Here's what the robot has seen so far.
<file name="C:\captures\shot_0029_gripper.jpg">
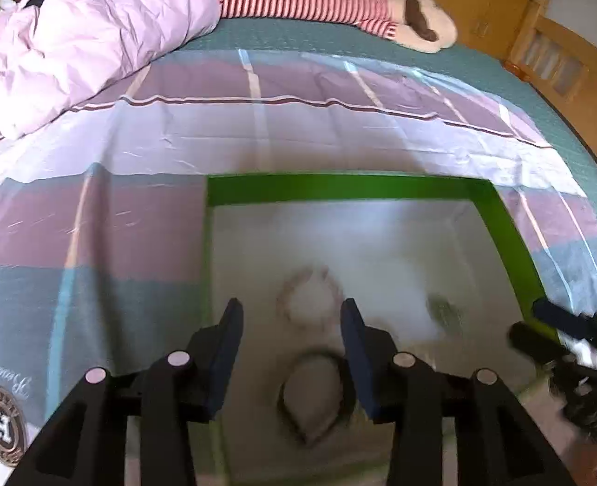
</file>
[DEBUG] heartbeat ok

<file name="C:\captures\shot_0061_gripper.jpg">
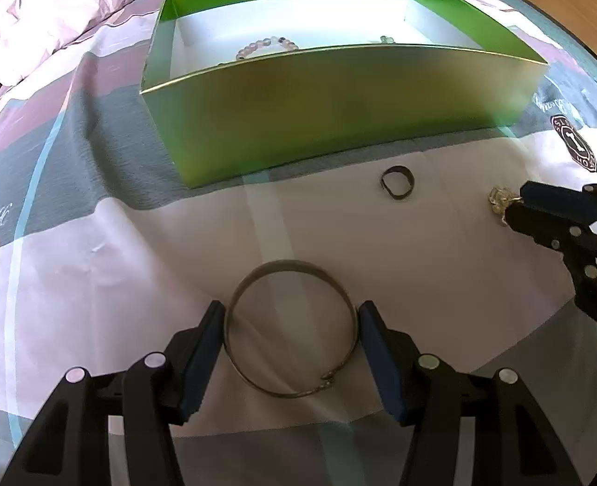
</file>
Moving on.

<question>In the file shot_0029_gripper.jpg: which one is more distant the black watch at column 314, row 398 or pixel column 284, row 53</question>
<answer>Pixel column 284, row 53</answer>
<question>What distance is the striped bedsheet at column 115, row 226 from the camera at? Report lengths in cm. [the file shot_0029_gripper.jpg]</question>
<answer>23.8 cm</answer>
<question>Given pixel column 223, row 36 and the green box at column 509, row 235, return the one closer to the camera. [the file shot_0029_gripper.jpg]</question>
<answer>The green box at column 509, row 235</answer>
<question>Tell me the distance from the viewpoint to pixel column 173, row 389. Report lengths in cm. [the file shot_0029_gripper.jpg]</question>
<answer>6.5 cm</answer>
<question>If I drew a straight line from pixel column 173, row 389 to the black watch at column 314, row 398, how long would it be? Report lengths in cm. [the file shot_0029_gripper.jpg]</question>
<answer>15.5 cm</answer>
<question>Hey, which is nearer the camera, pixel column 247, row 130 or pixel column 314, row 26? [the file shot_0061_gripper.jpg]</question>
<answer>Pixel column 247, row 130</answer>
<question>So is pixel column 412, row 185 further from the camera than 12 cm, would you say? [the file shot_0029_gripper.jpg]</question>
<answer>Yes</answer>
